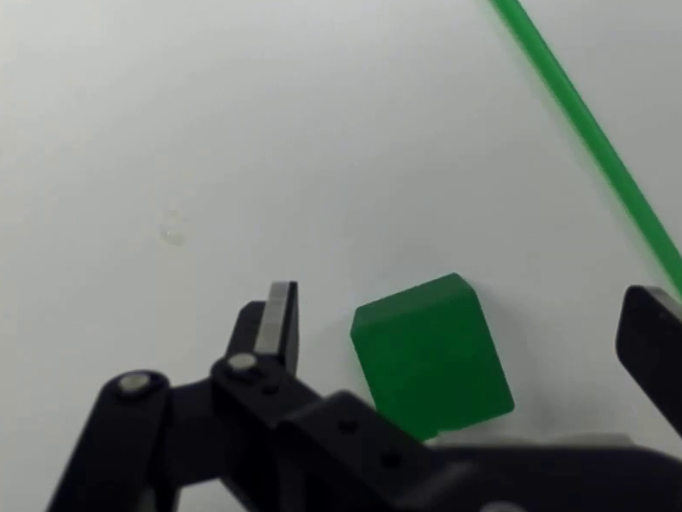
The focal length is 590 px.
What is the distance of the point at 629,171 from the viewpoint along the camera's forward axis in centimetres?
25.9

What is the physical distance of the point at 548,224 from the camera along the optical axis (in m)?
0.26

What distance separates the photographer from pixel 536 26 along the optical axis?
0.842ft

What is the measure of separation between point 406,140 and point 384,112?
0.053 feet

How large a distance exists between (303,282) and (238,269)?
31 mm

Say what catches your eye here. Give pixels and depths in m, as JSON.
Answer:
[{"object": "straw", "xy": [593, 138], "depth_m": 0.257}, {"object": "green block", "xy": [433, 357], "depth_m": 0.220}]

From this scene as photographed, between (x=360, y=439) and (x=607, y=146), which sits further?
(x=607, y=146)

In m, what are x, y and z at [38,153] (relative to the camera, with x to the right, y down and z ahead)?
(-0.143, -0.048, 0.276)

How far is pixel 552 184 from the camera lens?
0.857ft

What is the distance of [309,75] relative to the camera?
26.5cm

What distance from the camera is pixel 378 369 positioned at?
0.22 metres

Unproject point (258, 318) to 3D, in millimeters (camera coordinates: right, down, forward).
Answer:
(-20, 15, 143)

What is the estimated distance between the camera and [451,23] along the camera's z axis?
0.849 ft

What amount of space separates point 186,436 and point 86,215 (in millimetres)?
197

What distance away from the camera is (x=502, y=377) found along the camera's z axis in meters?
0.22

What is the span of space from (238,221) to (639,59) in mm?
191

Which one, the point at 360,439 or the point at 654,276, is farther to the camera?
the point at 654,276
